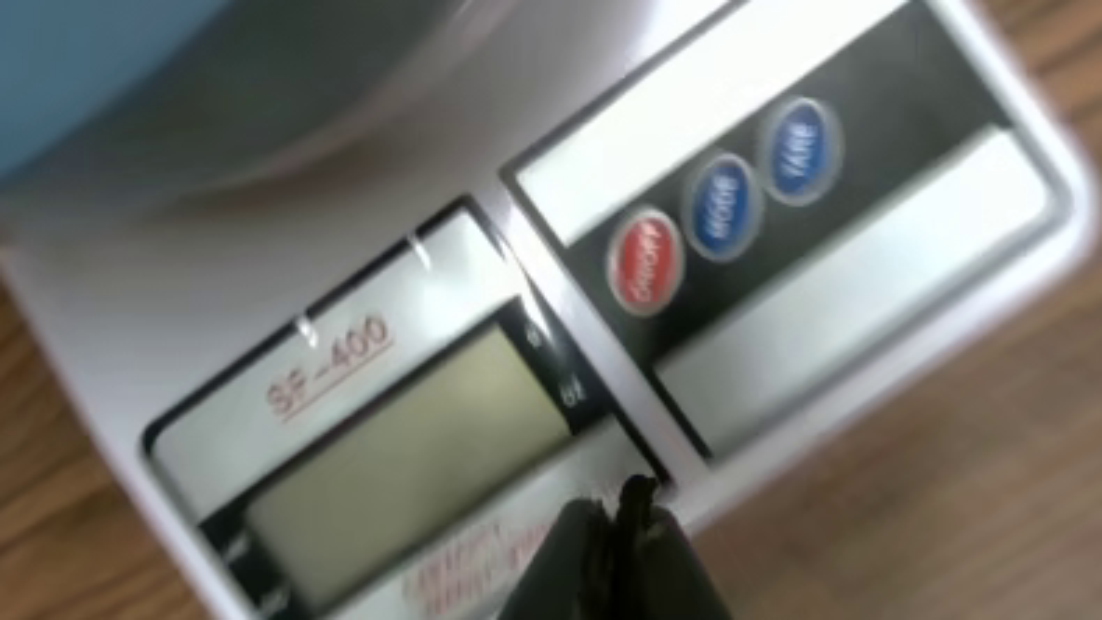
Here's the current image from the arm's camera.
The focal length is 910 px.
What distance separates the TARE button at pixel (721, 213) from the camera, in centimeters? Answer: 13.7 cm.
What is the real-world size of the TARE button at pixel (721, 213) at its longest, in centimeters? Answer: 1.6 cm.
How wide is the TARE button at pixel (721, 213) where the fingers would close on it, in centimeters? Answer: 1.1 cm.
